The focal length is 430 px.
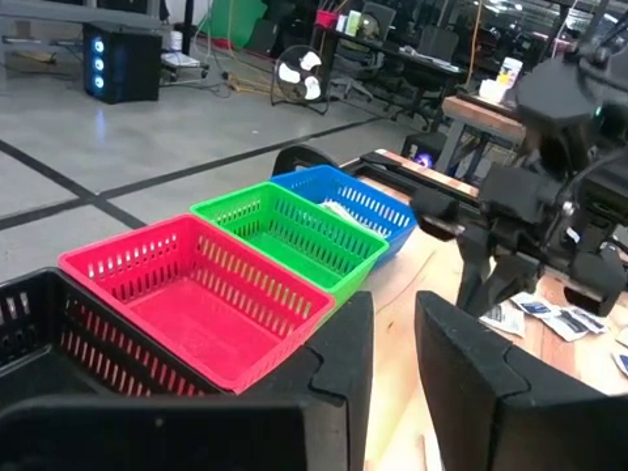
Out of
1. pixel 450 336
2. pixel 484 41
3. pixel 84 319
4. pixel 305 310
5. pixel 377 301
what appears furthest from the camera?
pixel 484 41

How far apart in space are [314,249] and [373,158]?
13.64 inches

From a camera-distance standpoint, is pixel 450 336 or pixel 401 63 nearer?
pixel 450 336

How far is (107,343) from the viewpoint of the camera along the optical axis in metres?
0.266

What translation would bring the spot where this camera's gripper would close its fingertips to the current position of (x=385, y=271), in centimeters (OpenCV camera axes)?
(6.0, 2.0, 36.5)

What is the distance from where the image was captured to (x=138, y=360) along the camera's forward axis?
25.5 centimetres

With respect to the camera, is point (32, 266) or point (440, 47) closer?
point (32, 266)

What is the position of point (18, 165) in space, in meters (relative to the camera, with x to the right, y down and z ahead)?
(-1.433, -0.342, 2.219)

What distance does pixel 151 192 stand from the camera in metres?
2.260

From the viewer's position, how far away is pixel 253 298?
35.0cm

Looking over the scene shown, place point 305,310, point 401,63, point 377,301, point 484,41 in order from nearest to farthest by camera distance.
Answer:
point 305,310, point 377,301, point 484,41, point 401,63

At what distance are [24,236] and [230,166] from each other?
1.264 meters

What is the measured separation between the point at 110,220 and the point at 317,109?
303.2 centimetres

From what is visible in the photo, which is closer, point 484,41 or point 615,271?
point 615,271

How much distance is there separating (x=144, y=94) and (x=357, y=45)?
230.5cm

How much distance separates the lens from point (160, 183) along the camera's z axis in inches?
93.18

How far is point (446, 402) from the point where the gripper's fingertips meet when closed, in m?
0.032

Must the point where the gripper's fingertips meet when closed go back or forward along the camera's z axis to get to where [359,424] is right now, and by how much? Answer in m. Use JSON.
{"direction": "back", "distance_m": 0.038}

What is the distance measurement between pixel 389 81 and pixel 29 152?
377.5 centimetres

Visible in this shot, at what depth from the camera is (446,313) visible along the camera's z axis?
88mm

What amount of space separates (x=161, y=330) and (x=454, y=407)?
0.949 feet

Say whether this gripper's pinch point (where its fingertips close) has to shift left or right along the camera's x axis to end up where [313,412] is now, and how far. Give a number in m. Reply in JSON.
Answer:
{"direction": "left", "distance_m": 0.021}

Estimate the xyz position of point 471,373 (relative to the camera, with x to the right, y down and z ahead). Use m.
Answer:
(0.025, 0.022, 0.065)

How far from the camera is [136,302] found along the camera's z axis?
1.118 feet

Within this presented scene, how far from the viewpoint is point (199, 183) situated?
2478mm

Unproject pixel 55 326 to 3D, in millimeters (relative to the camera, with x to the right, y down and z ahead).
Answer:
(-164, 58, 286)

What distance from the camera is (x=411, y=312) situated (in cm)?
41.6
